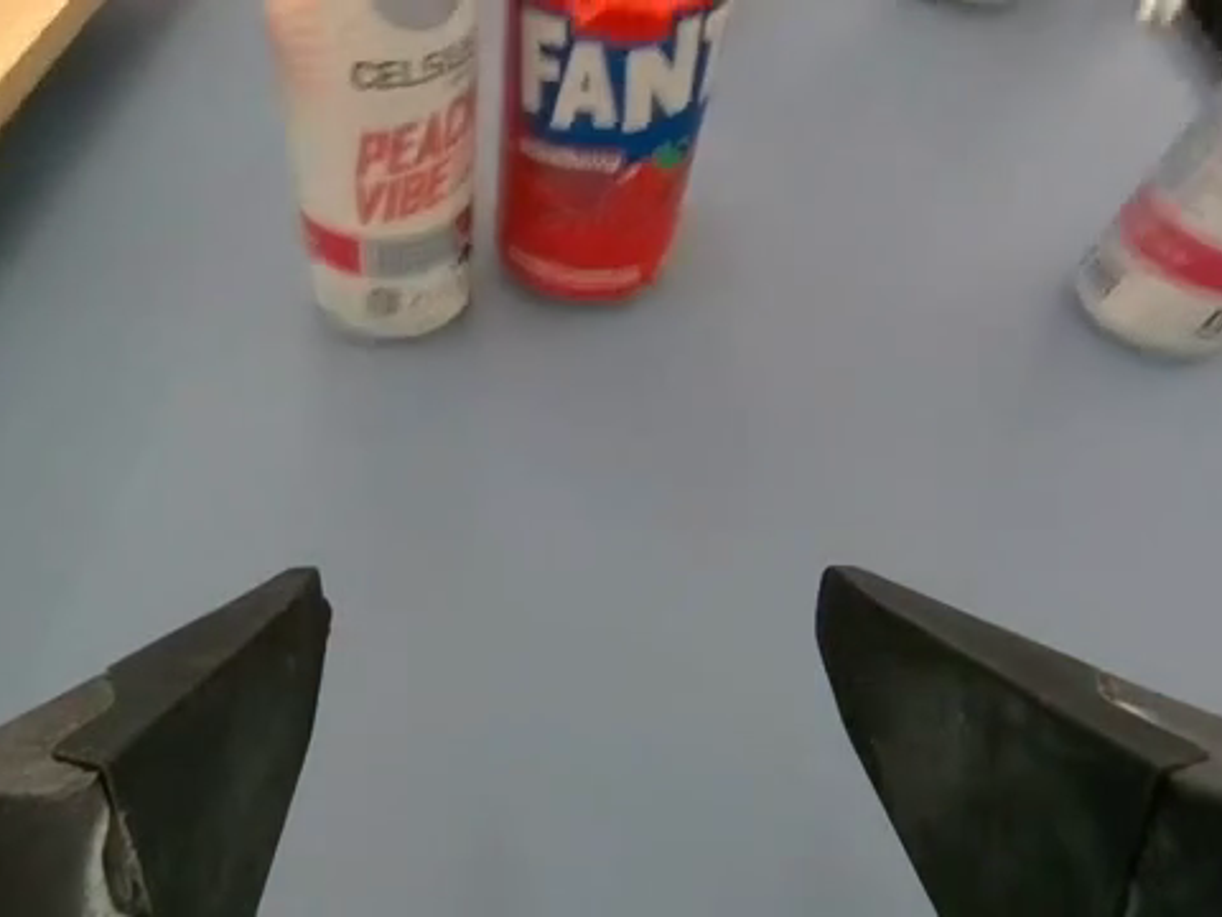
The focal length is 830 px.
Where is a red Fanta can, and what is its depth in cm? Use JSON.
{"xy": [609, 59], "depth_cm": 23.6}
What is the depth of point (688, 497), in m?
0.27
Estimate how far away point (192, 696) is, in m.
0.07
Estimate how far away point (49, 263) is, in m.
0.32
